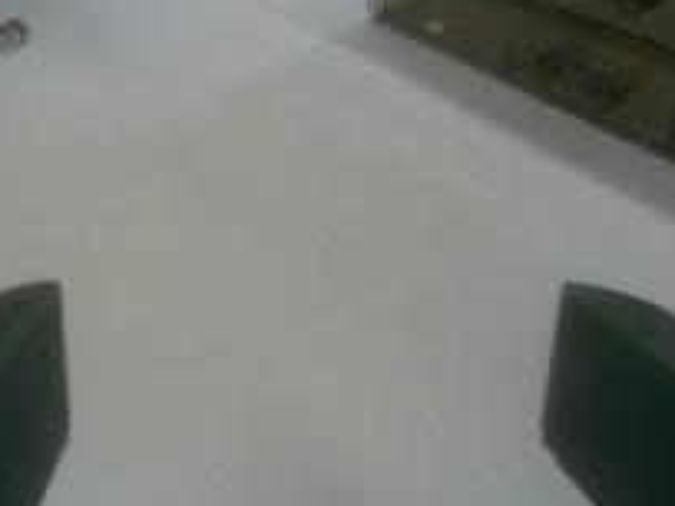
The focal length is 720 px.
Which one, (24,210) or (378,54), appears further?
(378,54)

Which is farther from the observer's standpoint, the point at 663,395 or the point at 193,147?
the point at 193,147

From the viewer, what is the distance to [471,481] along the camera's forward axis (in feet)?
0.601

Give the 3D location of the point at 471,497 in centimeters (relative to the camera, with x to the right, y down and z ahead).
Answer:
(3.2, 6.0, 18.0)

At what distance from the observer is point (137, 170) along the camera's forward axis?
277 mm

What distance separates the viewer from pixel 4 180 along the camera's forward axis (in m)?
0.274

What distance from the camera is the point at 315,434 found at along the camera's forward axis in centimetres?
19.2

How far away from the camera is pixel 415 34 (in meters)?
0.336

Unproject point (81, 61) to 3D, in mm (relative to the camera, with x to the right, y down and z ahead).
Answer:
(-126, -94, 341)

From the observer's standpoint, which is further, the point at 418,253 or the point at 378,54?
the point at 378,54

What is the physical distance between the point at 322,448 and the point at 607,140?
0.167 m

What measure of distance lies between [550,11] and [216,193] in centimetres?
14.0

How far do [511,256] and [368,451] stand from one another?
86 millimetres

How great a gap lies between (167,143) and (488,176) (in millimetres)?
126

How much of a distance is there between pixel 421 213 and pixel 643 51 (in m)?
0.092

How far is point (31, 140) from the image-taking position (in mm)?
294

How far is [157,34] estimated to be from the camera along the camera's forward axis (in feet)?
1.171

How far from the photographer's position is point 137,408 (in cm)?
19.8

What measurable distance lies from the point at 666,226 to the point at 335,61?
0.516 ft

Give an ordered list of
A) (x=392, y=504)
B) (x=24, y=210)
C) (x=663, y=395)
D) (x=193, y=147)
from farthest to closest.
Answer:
(x=193, y=147), (x=24, y=210), (x=392, y=504), (x=663, y=395)

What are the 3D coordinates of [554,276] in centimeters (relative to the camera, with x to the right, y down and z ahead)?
(6.6, 0.7, 23.4)

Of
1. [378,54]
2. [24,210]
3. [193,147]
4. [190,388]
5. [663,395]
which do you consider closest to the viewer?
[663,395]

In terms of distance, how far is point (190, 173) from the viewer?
0.903ft
